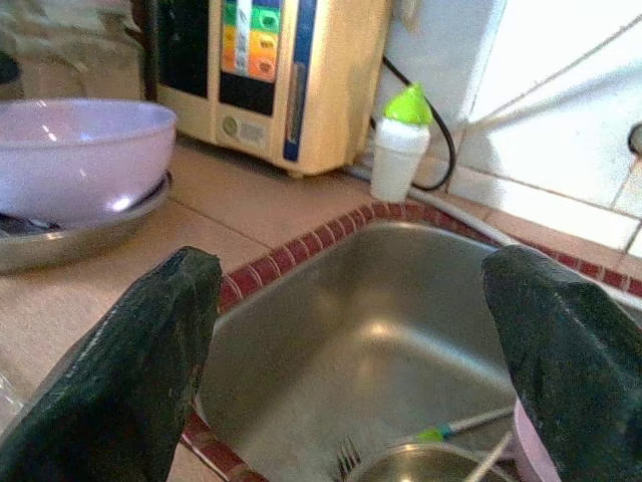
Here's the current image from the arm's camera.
- depth to the point at (355, 64) (cm): 39.1
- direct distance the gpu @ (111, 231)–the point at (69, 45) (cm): No gpu visible.
- distance camera to the fork (cm): 32.8
